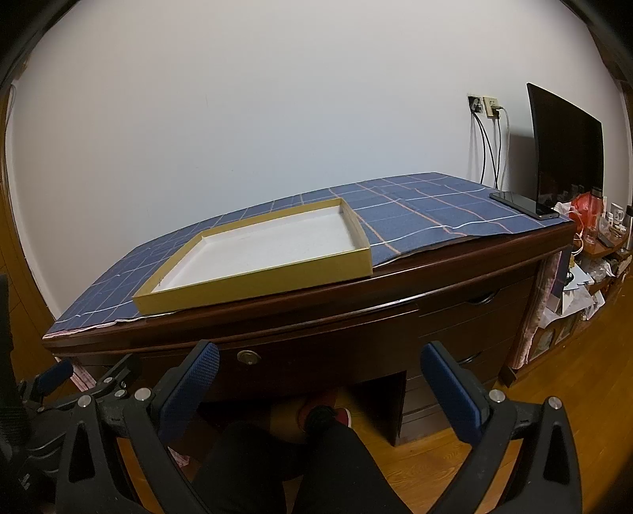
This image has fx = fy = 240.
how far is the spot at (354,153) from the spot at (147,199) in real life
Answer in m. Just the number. 0.69
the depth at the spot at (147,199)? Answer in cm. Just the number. 61
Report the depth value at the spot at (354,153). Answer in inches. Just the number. 29
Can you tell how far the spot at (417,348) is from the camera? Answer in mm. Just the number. 329
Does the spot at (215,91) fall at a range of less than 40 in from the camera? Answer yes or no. yes
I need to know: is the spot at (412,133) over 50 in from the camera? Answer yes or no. no
